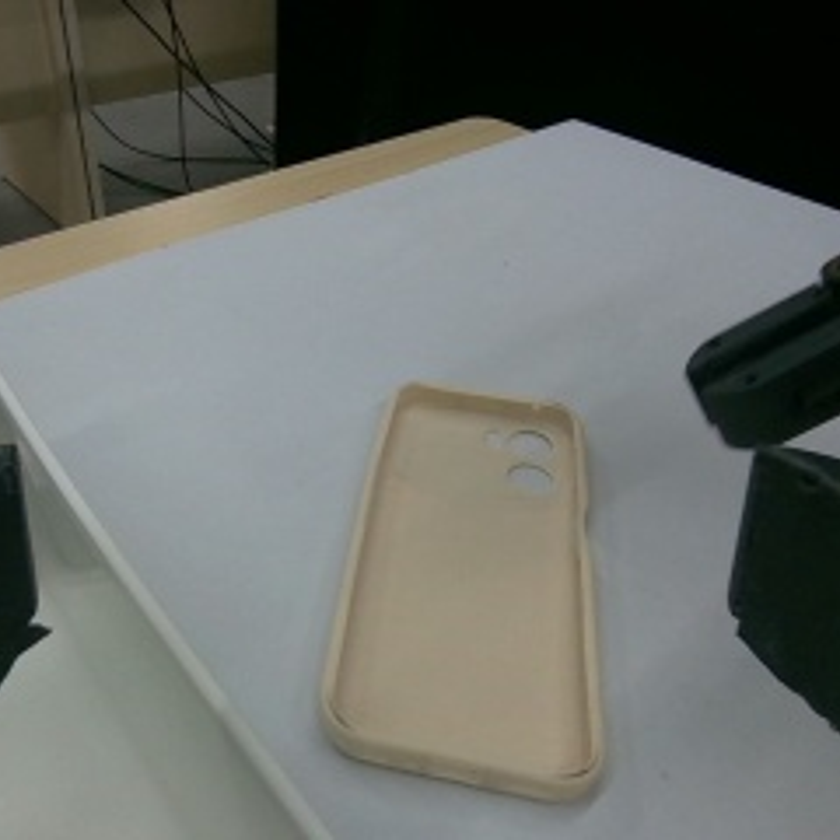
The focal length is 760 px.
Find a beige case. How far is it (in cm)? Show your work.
Pixel: (463, 663)
Opposite edges: (346, 571), (592, 608)
Apparent size = √((592 − 346)² + (608 − 571)²) = 249 px
Actual size ≈ 8.4 cm
Depth = focal length × actual size / apparent size = 760 × 8.4 / 249 = 25.6 cm
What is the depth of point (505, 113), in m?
1.345
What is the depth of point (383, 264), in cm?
43.9
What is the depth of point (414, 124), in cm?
148.3
